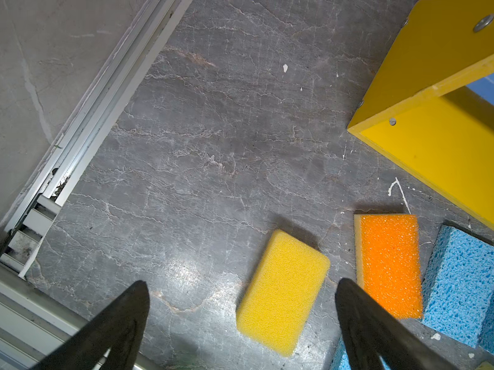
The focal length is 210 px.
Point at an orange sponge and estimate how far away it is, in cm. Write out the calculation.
Pixel: (390, 262)
Edge pixels: (356, 267), (420, 265)
Size in the image = √((420 − 356)² + (267 − 265)²) = 64 px
Real size ≈ 7.3 cm
Depth = focal length × real size / size in the image = 210 × 7.3 / 64 = 24.0 cm
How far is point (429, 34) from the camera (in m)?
0.203
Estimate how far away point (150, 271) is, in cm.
25.1
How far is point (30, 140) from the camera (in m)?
0.271
